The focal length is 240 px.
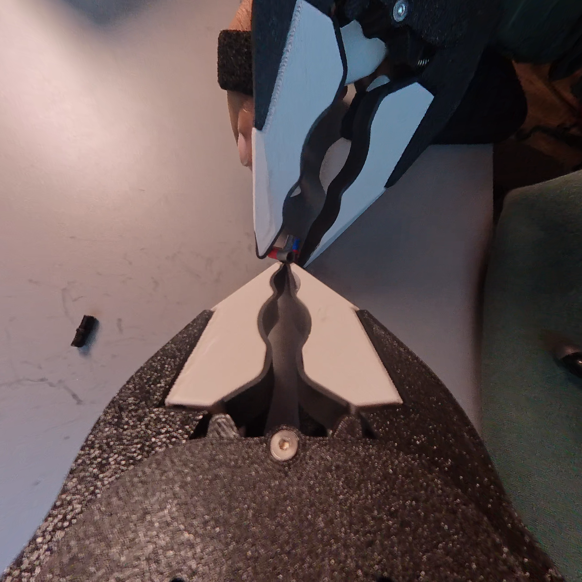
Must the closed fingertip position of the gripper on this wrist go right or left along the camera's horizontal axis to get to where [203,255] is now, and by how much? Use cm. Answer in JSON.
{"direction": "left", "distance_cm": 5.3}

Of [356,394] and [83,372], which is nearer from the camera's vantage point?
[356,394]

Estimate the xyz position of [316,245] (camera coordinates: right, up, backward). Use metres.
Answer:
(0.014, 0.026, -0.139)

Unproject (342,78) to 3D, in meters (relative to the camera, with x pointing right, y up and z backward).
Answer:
(0.021, 0.085, -0.097)

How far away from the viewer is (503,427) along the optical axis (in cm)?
15.7

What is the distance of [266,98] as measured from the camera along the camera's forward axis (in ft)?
0.314

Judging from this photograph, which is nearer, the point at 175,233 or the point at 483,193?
the point at 175,233

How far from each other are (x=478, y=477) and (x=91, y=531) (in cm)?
7.3

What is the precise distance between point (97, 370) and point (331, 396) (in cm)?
12.4

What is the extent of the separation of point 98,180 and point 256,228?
0.322 ft

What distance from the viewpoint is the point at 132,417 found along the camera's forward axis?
0.061m

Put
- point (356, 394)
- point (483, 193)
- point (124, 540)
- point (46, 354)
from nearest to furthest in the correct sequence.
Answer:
point (124, 540), point (356, 394), point (46, 354), point (483, 193)

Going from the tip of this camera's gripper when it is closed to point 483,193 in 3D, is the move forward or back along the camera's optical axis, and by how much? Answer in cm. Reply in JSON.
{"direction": "forward", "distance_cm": 7.2}

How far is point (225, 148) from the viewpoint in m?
0.167

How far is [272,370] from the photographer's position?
0.079 metres

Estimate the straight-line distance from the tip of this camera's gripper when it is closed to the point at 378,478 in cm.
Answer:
11.8

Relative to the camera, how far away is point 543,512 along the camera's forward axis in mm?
136

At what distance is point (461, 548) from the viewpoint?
0.040 m

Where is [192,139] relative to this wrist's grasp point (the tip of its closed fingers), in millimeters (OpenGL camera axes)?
(-66, 86, -10)

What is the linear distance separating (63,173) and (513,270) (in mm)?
297

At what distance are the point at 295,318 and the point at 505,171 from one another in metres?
0.383

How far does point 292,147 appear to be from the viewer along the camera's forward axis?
10.8cm

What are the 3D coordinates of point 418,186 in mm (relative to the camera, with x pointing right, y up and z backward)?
(107, 88, -206)

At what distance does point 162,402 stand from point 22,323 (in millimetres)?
114

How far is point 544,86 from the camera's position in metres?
1.568

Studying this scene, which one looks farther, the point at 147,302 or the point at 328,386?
the point at 147,302

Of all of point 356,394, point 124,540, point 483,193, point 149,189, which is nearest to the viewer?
point 124,540
